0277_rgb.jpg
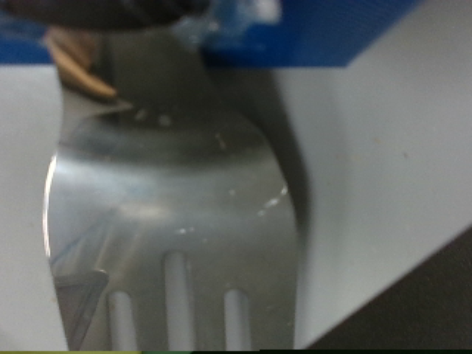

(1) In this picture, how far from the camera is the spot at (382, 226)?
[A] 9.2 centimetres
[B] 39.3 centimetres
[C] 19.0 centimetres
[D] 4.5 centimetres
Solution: [A] 9.2 centimetres
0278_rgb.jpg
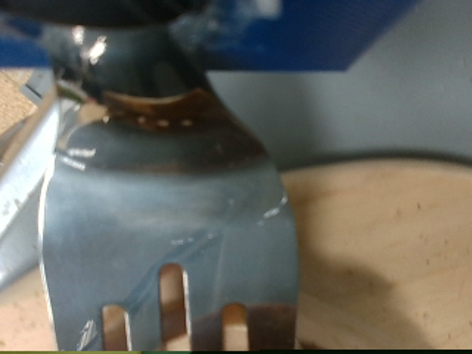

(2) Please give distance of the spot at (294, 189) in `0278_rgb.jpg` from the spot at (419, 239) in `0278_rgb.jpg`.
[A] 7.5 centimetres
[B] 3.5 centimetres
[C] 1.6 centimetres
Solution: [B] 3.5 centimetres
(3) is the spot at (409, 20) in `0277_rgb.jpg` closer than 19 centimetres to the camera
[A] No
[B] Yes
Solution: [B] Yes
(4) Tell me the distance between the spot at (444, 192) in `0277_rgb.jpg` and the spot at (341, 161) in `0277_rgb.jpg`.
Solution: 2.3 centimetres.
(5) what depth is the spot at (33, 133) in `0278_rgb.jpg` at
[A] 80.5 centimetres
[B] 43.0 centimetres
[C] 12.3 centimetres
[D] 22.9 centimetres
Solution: [C] 12.3 centimetres
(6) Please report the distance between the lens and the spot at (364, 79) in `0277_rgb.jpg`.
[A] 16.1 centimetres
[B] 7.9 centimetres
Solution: [B] 7.9 centimetres
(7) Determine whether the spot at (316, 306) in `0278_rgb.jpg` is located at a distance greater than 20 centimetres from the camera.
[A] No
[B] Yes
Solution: [A] No
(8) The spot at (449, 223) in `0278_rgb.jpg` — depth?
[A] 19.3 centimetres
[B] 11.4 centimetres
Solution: [B] 11.4 centimetres
